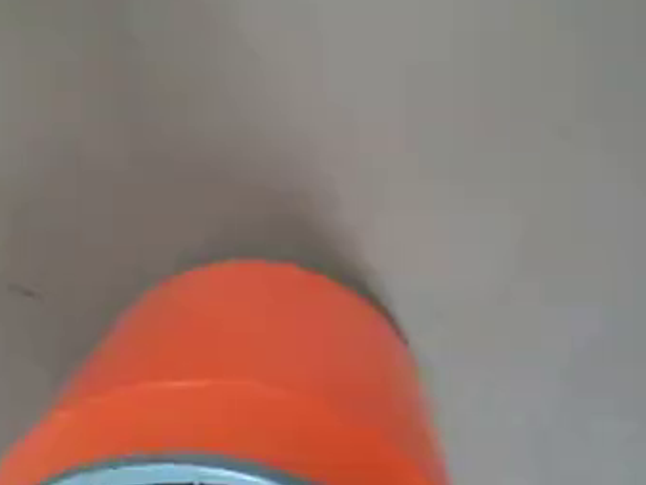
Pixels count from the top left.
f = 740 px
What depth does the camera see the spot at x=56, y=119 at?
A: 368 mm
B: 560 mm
A
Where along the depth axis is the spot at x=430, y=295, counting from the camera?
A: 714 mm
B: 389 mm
B
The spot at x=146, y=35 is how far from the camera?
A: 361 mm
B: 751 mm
A
